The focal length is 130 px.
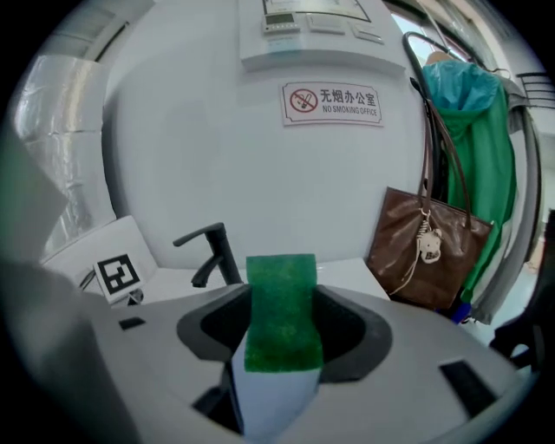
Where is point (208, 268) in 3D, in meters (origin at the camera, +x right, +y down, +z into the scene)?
(-0.133, 0.085, 0.214)

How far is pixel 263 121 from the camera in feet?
0.856

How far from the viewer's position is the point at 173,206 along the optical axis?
337 mm

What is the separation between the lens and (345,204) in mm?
316

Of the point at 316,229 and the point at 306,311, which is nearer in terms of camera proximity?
the point at 306,311

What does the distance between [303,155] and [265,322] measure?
0.312 meters

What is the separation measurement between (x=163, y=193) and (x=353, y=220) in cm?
56.9

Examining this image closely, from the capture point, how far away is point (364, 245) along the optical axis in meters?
0.352

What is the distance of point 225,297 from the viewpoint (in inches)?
3.09

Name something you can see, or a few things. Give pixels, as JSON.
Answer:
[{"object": "brown bag", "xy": [429, 252]}]

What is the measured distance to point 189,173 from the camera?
30.6 cm

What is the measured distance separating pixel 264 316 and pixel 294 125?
1.138 feet

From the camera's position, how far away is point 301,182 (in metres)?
0.306

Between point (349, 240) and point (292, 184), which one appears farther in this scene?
point (349, 240)

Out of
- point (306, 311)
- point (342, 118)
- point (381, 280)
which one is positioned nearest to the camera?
point (306, 311)

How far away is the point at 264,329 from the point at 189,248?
404 mm

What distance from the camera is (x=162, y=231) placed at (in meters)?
0.363

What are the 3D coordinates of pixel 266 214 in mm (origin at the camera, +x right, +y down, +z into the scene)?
(-38, -19, 338)
